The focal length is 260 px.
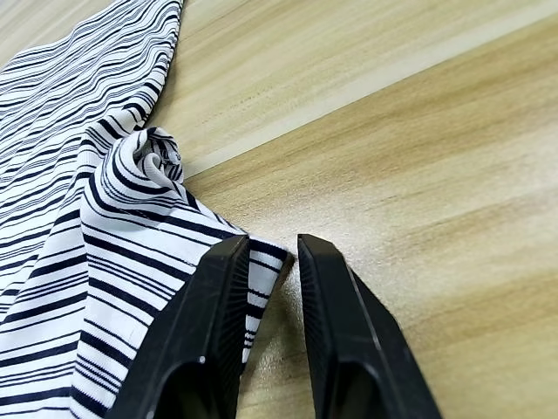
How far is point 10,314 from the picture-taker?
0.433 ft

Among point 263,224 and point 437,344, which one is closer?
point 437,344

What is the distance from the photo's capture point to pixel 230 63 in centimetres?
16.8

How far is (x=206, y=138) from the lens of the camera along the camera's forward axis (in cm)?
15.1

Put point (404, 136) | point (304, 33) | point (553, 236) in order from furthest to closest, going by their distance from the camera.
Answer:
point (304, 33) → point (404, 136) → point (553, 236)

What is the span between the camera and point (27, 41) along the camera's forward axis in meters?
0.343

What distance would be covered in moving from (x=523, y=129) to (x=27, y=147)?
319 millimetres

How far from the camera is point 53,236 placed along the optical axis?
0.436ft

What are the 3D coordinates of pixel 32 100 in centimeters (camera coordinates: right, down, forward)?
(-23.5, -11.9, 24.9)

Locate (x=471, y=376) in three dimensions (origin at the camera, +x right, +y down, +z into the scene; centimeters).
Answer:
(5.6, 4.4, 7.6)

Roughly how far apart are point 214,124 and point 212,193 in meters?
0.047

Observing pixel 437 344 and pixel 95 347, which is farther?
pixel 95 347

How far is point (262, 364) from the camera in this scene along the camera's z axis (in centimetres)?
9.9

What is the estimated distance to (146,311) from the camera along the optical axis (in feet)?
0.370

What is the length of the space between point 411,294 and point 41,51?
1.424ft

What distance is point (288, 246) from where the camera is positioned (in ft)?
0.361

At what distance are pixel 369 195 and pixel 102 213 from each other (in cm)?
11.8

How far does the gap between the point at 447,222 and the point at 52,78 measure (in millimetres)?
349

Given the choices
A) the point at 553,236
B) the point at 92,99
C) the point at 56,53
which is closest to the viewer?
the point at 553,236

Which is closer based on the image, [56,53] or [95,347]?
[95,347]

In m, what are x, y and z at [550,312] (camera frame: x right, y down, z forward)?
(0.078, 0.025, 0.074)

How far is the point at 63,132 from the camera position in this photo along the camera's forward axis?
0.202 meters

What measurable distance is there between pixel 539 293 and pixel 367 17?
5.73 inches
